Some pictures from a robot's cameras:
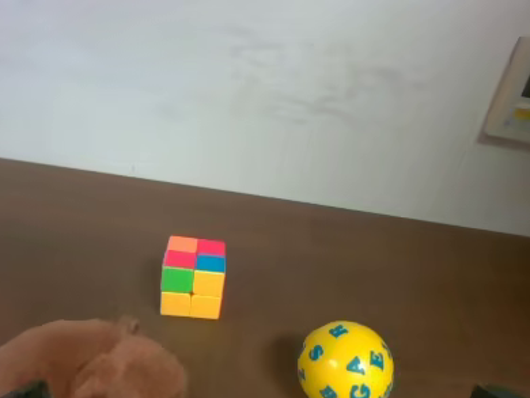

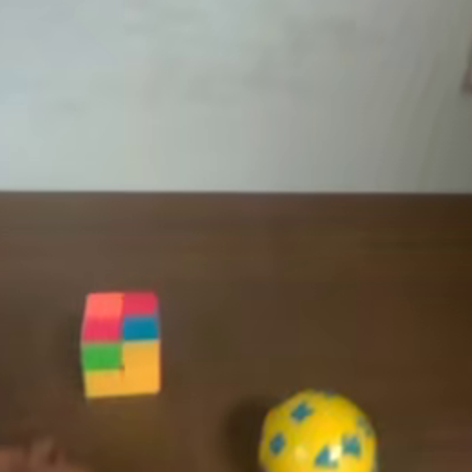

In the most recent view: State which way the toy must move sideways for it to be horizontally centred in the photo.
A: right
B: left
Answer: B: left
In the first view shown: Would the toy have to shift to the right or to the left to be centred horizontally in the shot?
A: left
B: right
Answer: B: right
